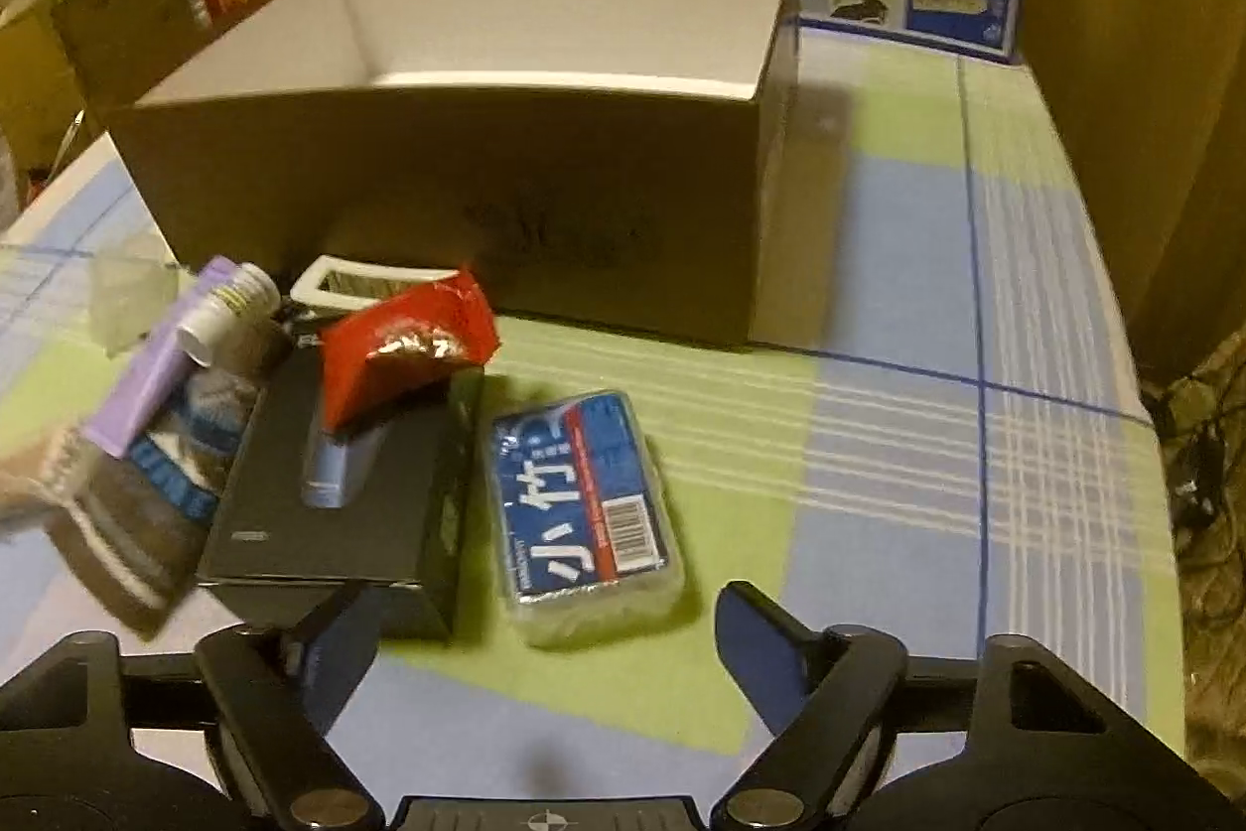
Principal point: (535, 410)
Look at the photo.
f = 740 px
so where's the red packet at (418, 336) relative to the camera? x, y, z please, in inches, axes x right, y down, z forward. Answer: (-1.7, -1.0, 9.6)
